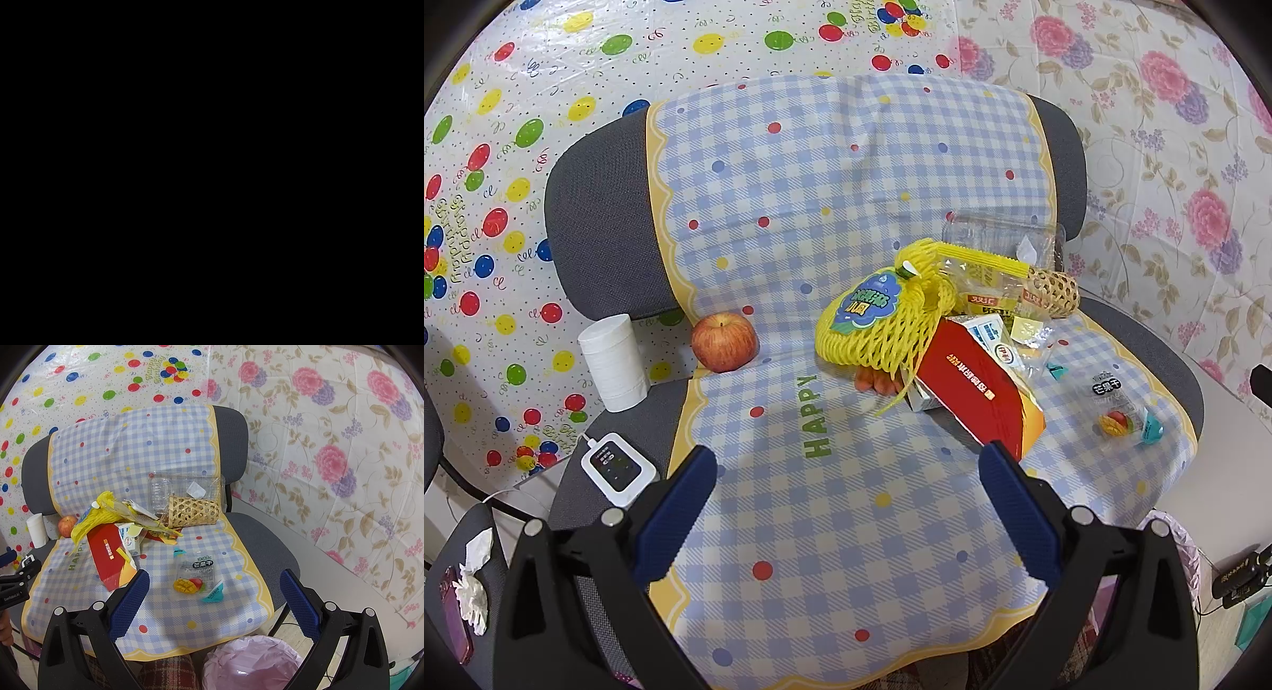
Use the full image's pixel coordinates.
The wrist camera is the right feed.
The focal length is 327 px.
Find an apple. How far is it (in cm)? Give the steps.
Location: (723, 339)
Opposite edges: (694, 355), (754, 326)
Apparent size = √((754 − 694)² + (355 − 326)²) = 67 px
True size ≈ 8.0 cm
Depth = focal length × true size / apparent size = 327 × 8.0 / 67 = 39.0 cm
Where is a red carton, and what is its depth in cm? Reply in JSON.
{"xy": [981, 393], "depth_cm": 24.9}
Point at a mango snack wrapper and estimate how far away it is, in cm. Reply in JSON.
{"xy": [1112, 409], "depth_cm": 26.8}
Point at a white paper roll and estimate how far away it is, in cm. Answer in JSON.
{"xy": [612, 361], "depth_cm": 30.7}
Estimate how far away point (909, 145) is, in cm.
34.2
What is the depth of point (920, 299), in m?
0.257
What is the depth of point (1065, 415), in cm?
27.3
